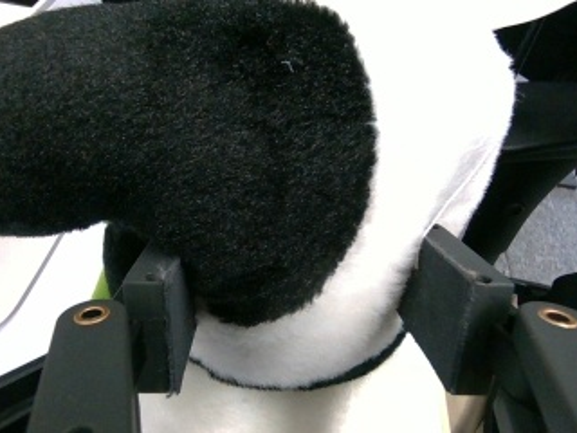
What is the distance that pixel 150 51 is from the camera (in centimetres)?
6.2

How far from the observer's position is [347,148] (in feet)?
0.229

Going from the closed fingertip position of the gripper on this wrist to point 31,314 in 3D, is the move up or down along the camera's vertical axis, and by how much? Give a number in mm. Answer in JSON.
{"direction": "down", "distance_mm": 59}

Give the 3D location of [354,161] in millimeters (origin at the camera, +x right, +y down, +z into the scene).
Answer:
(12, -10, 71)

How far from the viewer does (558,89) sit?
410 millimetres

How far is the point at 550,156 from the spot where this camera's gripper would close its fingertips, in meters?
0.361

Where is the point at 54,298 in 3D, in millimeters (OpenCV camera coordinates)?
(-162, 57, 260)

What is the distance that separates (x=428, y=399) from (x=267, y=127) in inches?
9.54

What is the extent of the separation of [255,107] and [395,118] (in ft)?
0.083

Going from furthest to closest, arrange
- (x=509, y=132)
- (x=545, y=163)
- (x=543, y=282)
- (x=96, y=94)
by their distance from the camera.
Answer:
(x=543, y=282) → (x=545, y=163) → (x=509, y=132) → (x=96, y=94)

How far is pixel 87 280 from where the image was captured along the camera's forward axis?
0.887 ft

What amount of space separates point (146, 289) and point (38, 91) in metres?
0.036

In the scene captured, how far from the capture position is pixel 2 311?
9.28 inches

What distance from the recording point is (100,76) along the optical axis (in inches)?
2.37

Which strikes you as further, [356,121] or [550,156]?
[550,156]

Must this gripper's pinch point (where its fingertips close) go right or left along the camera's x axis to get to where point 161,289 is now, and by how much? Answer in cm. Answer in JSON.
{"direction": "left", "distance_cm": 2.4}

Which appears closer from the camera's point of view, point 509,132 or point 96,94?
point 96,94

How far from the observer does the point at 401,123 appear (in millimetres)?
72

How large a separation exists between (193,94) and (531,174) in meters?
0.447

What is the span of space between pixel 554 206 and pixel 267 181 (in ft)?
4.690

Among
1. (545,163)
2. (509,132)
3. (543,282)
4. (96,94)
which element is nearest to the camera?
(96,94)

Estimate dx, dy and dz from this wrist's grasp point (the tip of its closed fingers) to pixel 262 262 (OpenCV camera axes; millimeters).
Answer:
(-7, 1, -39)

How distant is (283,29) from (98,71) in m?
0.031

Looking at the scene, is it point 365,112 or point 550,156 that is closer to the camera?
point 365,112

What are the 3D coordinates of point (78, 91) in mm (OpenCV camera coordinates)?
(-33, -20, 59)

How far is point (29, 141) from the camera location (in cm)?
5.9

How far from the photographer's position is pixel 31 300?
257 mm
